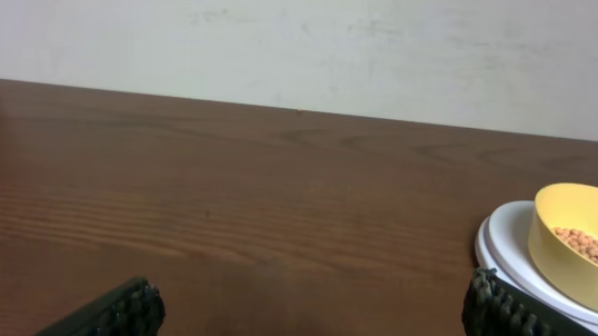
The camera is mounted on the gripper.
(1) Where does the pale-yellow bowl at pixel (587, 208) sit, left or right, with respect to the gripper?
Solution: right
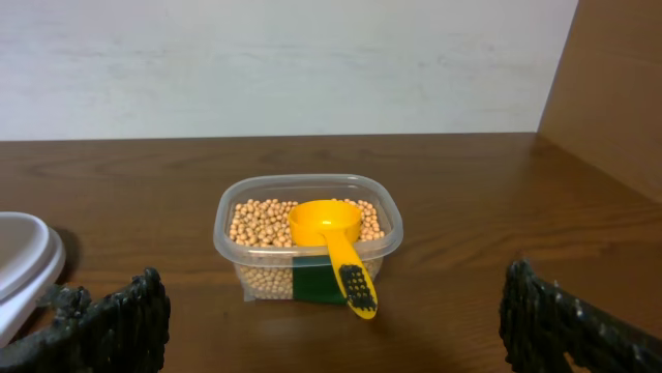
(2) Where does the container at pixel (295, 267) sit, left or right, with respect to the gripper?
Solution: left
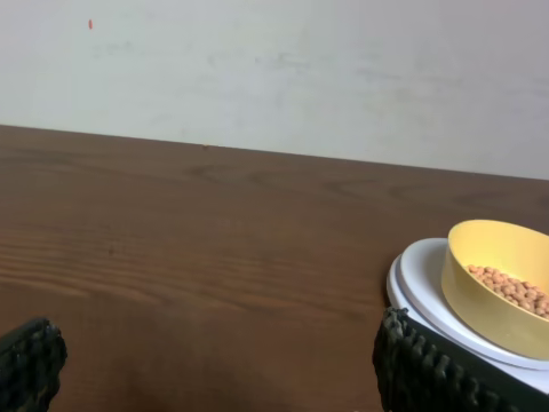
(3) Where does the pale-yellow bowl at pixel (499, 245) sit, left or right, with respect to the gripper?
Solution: right
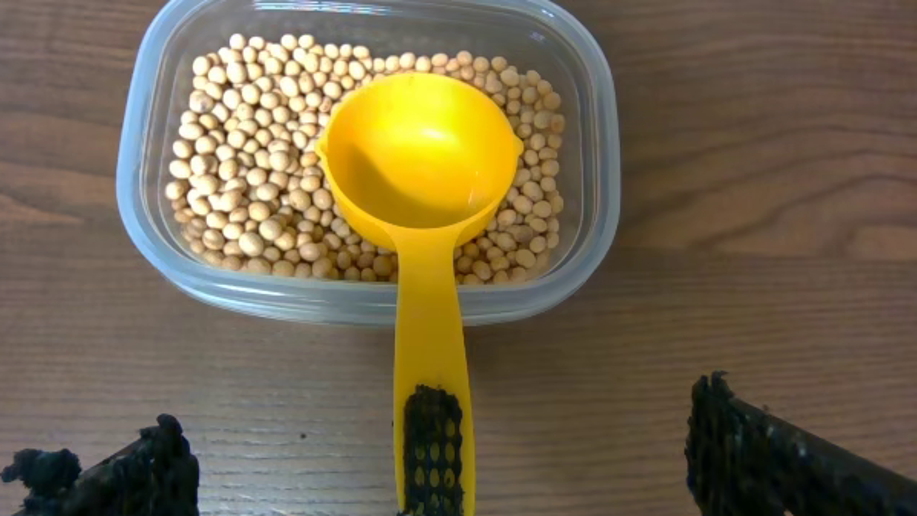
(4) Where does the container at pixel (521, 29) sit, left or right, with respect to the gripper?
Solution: right
